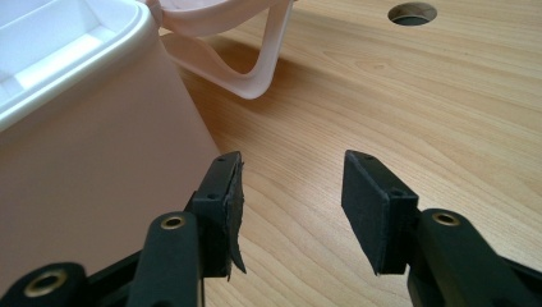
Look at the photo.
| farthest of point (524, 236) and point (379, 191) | Point (524, 236). |
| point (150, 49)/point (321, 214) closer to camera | Point (150, 49). |
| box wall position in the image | (90, 166) |
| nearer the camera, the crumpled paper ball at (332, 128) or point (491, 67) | Not found. |
